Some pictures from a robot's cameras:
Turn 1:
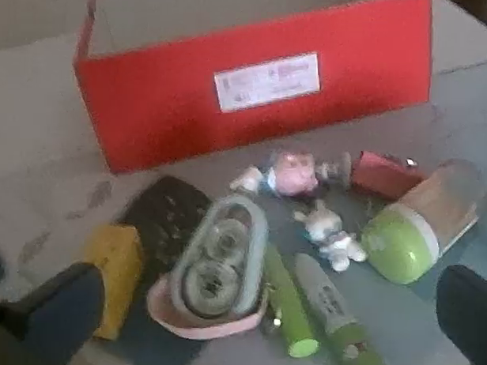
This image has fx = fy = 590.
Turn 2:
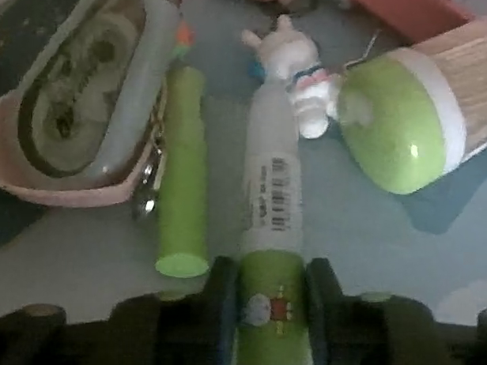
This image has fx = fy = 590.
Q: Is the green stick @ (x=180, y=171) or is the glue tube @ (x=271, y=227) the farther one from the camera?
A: green stick
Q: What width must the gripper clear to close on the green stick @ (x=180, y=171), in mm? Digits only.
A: 17
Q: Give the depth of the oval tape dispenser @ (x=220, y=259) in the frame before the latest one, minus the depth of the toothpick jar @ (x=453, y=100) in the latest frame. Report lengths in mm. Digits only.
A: 159
